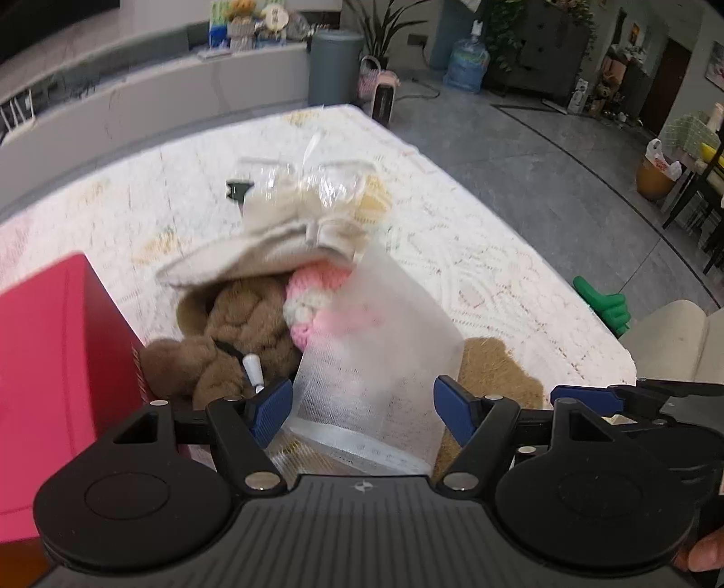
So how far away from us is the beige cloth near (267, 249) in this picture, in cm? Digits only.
16.7
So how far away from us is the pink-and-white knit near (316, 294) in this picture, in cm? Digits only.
17.6
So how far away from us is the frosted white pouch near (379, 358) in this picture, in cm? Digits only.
16.8
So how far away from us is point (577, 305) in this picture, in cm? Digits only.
28.0
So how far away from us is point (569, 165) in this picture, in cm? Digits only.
145.4
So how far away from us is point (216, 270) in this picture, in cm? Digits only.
16.9
